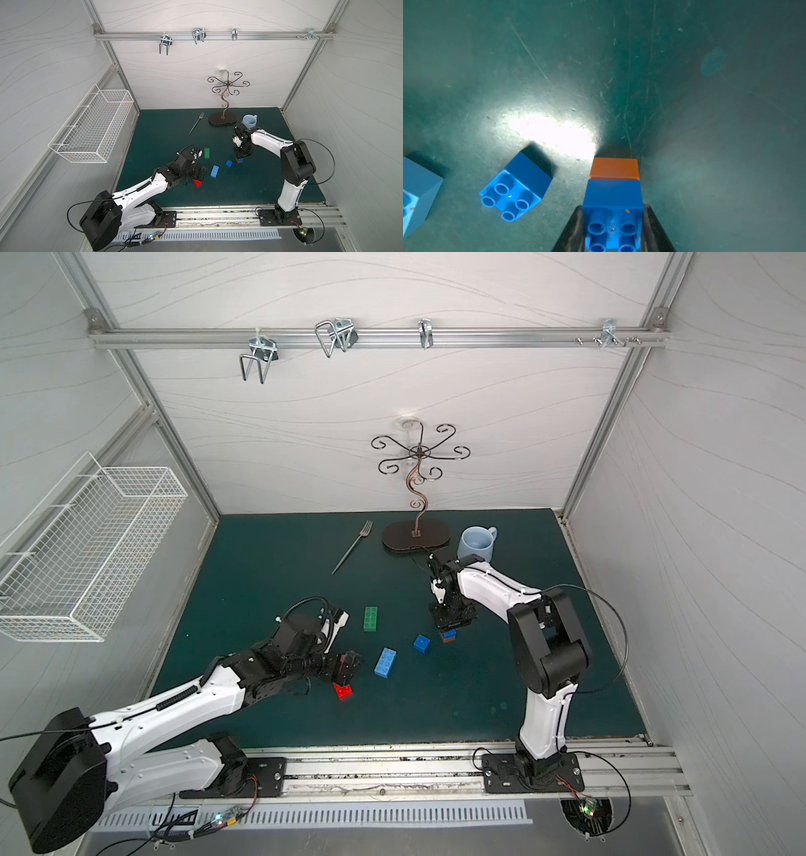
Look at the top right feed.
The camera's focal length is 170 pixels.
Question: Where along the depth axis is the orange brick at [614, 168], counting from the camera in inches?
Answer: The orange brick at [614, 168] sits about 4.4 inches away.

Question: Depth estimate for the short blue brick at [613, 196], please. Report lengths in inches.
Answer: I'd estimate 3.5 inches.

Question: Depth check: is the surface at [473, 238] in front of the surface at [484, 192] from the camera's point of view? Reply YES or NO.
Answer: NO.

